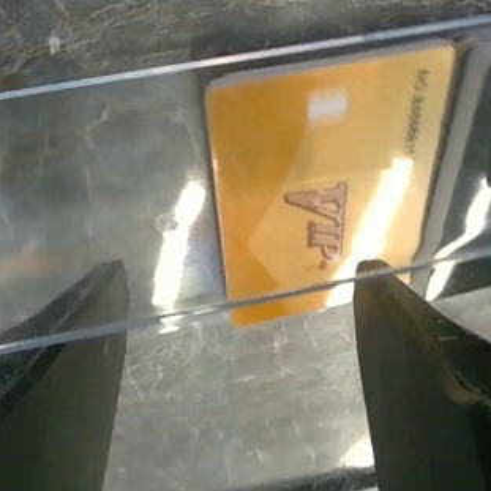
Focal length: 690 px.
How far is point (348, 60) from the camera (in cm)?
14.9
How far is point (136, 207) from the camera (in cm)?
16.8
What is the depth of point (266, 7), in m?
0.138
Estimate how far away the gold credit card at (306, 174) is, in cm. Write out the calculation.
Actual size ≈ 5.6 cm
Edge pixels: (215, 190), (438, 153)
Size in pixels = √((438 − 215)² + (190 − 153)²) = 226 px
Distance = focal length × actual size ÷ size in pixels = 690 × 5.6 ÷ 226 = 17.1 cm
